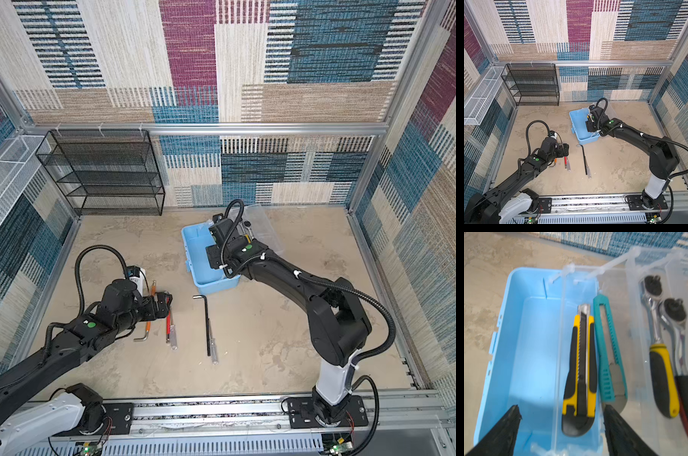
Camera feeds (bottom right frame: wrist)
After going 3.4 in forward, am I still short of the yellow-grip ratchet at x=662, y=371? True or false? False.
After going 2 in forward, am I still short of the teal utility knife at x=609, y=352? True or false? True.
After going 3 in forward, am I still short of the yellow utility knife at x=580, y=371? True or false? False.
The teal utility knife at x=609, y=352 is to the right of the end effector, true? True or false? True.
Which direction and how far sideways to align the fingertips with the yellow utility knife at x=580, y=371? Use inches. Just about 1.0 in right.
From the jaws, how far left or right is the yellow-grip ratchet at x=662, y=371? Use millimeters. 100 mm right, approximately.
